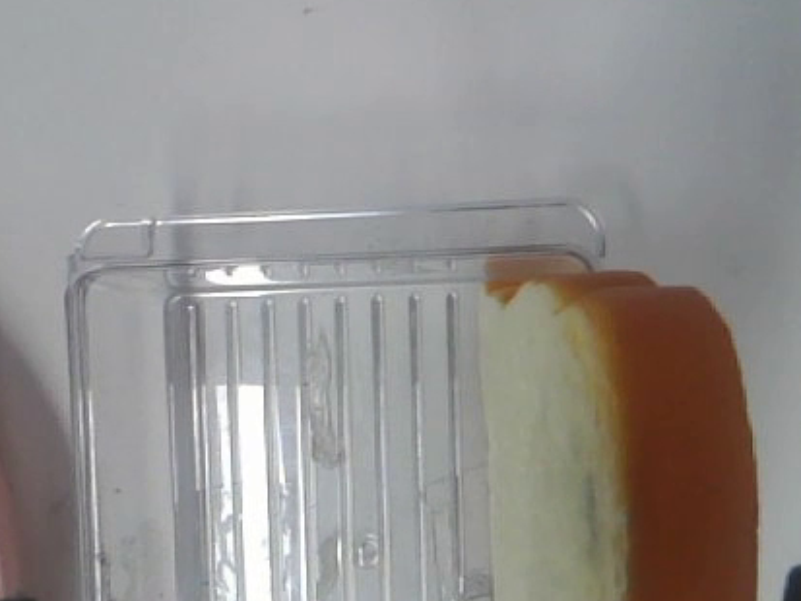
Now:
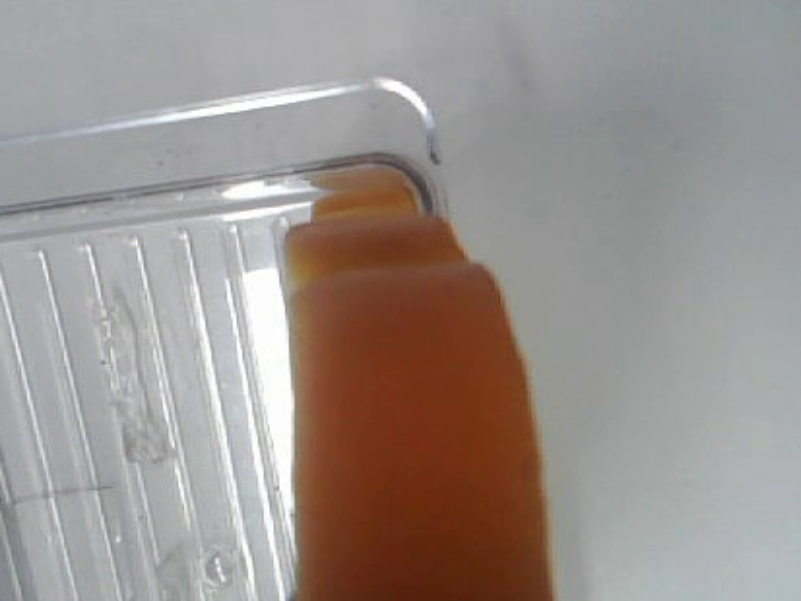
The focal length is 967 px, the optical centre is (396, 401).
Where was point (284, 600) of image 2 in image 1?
[414, 580]
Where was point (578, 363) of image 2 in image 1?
hidden
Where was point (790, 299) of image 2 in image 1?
out of view
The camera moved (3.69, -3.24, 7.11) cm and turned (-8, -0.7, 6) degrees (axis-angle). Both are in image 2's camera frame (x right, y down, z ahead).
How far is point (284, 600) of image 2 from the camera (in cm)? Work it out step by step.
In image 1: (414, 580)
Lens distortion: small
Without the rotation = (414, 580) rotated by (8, 0.7, -6) degrees = (437, 440)
Parallax in y = 440 − 600 = -160 px
Pixels from centre = 440 − 401 = 39 px
Depth = (focal length × move down − pixels from centre × move ahead) / parallax = (967 × (-3.24) − 39 × 7.11) / (-160) = (-3133.08 − 277.29) / (-160) = -3410.37 / (-160) = 21.3 cm
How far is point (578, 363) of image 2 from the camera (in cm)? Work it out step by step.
In image 1: hidden, so can't triangulate
Depth ≈ 18.2 cm
